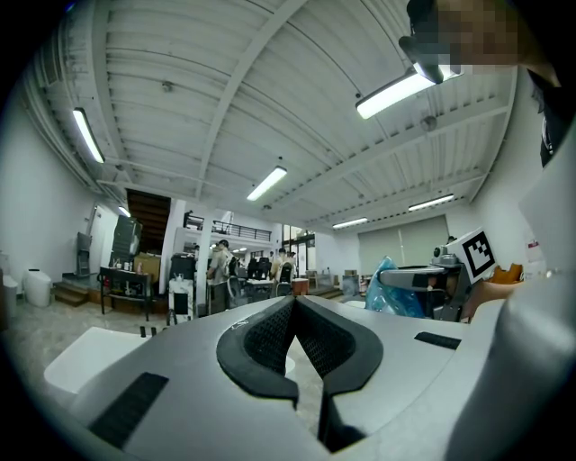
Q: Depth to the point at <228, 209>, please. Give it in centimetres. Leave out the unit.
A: 349.2
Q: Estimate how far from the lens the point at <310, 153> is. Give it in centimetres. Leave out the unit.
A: 197.0
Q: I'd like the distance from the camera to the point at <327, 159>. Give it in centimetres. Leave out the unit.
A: 208.7
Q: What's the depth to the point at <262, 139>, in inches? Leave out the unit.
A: 66.8
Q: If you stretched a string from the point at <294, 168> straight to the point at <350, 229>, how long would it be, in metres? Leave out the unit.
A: 4.202
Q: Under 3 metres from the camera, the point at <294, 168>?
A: yes
